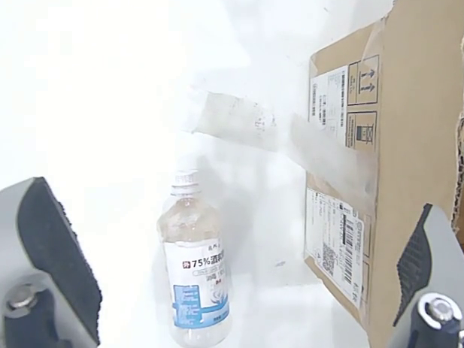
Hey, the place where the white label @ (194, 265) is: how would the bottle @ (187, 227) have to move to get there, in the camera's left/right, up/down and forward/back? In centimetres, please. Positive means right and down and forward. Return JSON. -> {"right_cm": 0.6, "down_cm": 3.7, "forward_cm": 0.0}
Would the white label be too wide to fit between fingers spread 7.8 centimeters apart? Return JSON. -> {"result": false}
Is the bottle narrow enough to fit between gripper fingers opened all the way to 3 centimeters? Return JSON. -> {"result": false}
